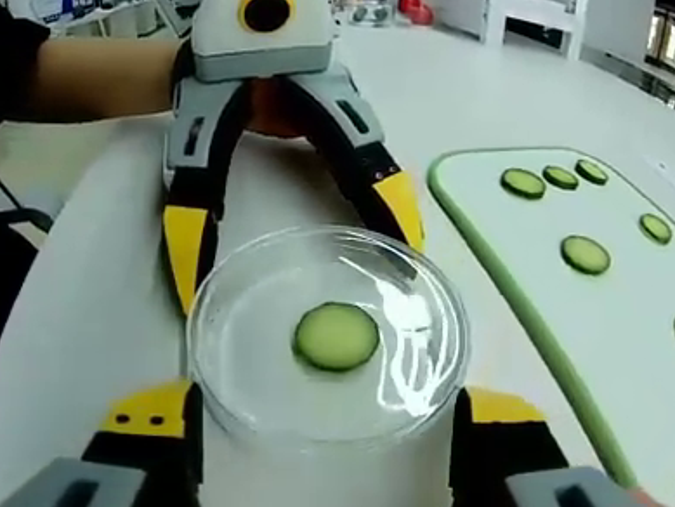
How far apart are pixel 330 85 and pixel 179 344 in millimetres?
154

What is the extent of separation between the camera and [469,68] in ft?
1.71

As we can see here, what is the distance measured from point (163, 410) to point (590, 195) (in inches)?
11.54

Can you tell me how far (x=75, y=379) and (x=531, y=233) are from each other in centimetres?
24.3

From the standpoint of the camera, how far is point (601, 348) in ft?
0.44

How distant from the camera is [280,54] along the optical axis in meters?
0.17

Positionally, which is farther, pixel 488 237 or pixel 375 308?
pixel 488 237

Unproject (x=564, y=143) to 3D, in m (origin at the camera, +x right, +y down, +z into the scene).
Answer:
(0.238, -0.107, 0.315)

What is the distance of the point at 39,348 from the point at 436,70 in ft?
1.86

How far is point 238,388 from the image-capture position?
0.418ft

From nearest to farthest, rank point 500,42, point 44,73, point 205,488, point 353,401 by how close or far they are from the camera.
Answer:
point 205,488 < point 353,401 < point 44,73 < point 500,42

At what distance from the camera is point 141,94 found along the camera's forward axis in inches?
10.93

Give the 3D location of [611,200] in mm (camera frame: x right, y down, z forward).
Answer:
(216, -34, 227)

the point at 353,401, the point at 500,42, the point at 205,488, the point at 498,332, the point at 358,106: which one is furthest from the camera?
the point at 500,42

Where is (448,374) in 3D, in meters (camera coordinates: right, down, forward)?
(0.043, 0.048, 0.133)

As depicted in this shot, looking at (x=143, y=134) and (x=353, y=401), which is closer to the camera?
(x=353, y=401)

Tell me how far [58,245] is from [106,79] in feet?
0.61

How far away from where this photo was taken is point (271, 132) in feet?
0.79

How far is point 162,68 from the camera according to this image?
10.40 inches

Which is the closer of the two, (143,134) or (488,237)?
(488,237)

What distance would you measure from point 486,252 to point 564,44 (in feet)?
3.61

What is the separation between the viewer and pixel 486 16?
72.9 centimetres

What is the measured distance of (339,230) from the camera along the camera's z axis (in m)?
0.17
